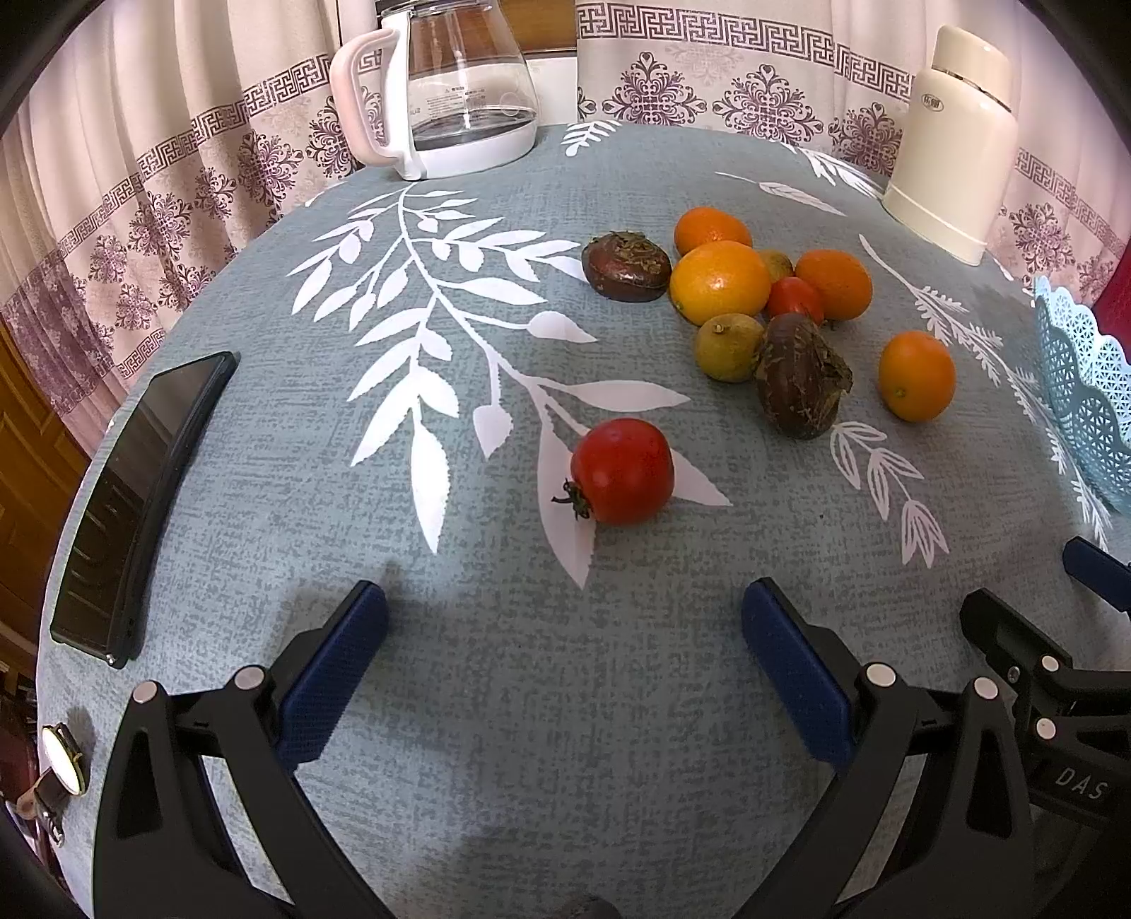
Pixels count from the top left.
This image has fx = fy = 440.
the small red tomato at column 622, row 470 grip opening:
1 inch
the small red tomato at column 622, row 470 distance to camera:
4 inches
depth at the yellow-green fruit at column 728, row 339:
6 inches
